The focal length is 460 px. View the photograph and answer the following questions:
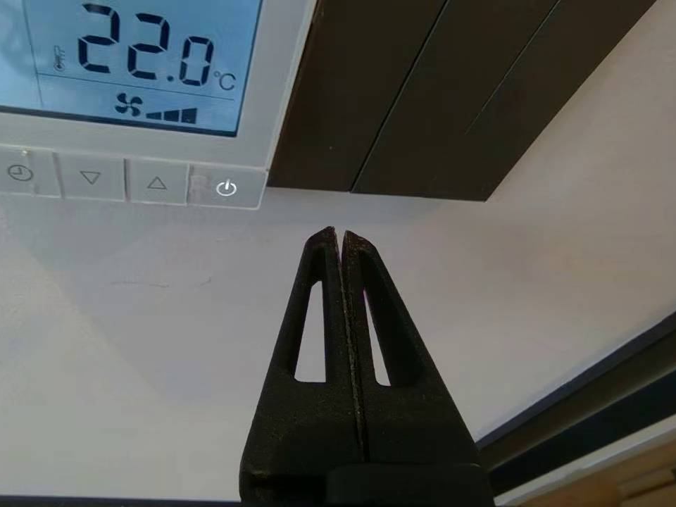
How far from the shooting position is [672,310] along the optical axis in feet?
1.124

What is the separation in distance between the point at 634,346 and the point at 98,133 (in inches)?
15.50

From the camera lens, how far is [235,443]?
341 mm

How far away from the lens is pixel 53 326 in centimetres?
18.0

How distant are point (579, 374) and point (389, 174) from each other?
0.342m

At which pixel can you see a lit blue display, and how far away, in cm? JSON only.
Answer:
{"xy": [83, 64], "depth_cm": 9.0}

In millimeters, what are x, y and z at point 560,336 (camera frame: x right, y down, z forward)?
(153, 57, 328)

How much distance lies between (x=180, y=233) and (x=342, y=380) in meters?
0.096

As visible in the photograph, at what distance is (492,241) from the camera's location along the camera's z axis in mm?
210

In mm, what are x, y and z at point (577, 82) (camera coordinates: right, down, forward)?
(67, -48, 135)

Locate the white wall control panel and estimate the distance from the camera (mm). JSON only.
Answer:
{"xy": [265, 85], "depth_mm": 103}

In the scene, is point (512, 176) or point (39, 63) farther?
point (512, 176)

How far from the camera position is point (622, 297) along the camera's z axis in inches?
11.91

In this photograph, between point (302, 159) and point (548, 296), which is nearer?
point (302, 159)

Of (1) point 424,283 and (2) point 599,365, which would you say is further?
(2) point 599,365

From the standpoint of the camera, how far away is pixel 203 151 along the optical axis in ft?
0.372

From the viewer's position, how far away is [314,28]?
9.9 cm

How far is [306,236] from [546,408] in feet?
1.154

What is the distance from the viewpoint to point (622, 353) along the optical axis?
37.0 cm
